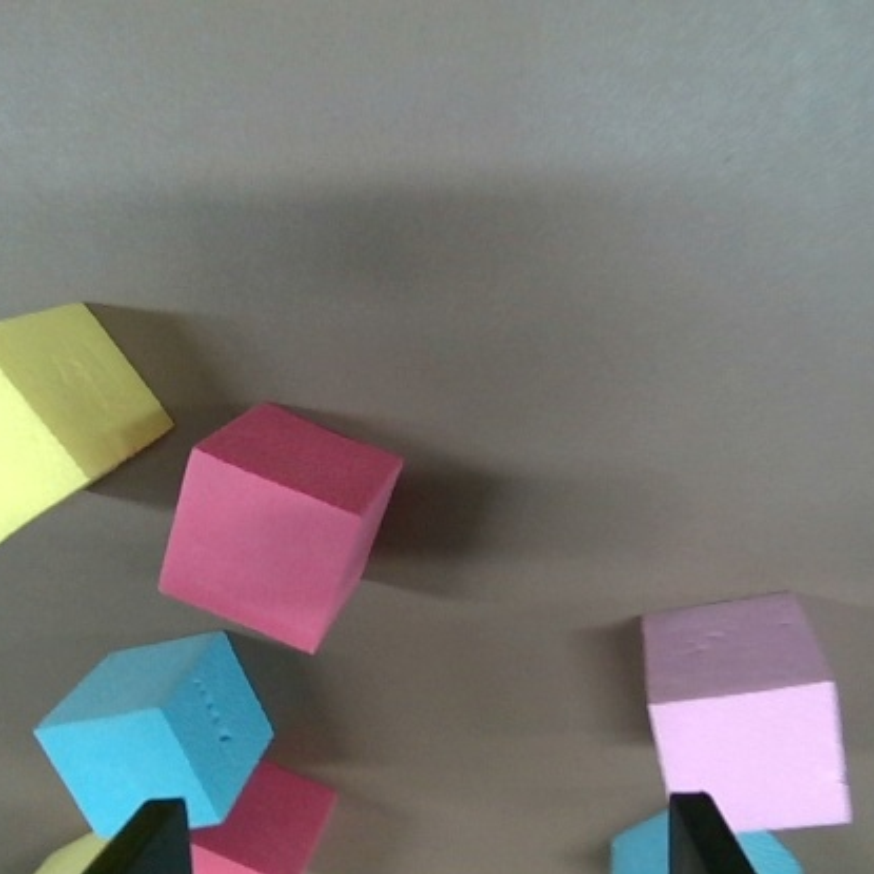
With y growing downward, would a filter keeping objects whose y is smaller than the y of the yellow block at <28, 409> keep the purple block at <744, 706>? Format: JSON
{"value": "no"}
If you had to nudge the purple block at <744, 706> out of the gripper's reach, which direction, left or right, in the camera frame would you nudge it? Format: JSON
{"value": "right"}
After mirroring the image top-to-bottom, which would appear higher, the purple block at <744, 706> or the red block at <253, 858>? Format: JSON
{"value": "the red block"}
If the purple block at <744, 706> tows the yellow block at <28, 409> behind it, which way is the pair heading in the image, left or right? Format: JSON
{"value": "right"}
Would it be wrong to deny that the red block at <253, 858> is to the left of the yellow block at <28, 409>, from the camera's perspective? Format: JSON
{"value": "no"}
